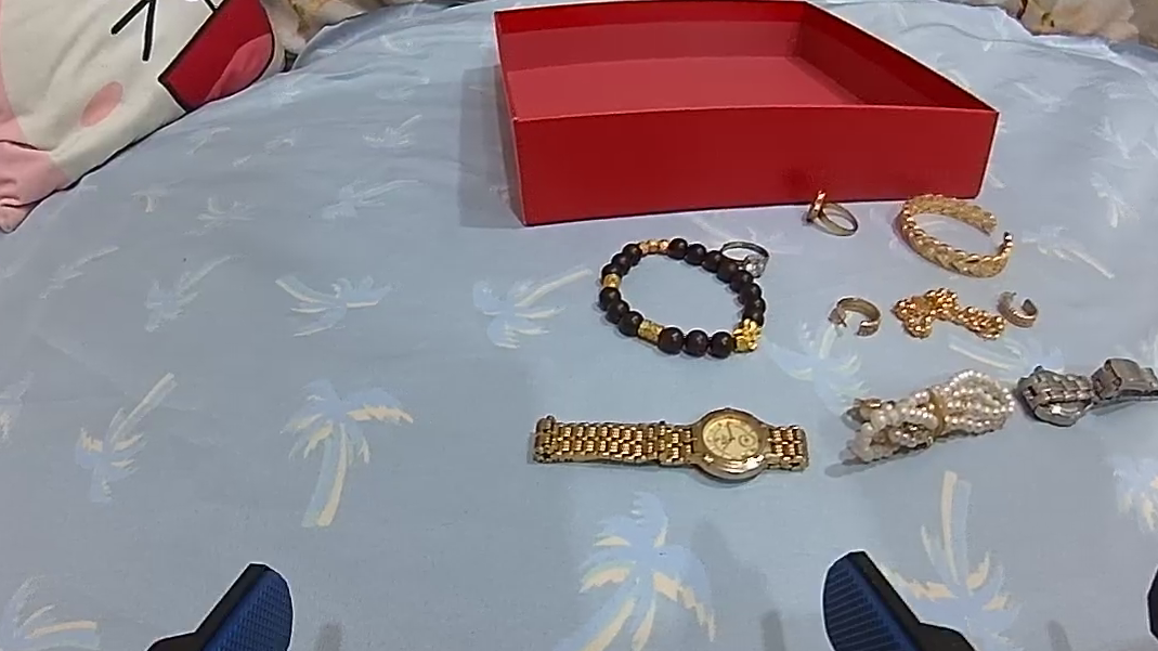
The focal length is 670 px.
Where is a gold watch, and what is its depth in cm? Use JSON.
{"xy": [672, 442], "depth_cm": 18.1}
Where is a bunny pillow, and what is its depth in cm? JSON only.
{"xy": [87, 14], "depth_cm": 37.2}
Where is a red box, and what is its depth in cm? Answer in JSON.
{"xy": [742, 112], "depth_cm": 25.4}
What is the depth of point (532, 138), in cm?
25.5
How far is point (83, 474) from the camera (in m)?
0.185
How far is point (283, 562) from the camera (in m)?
0.162
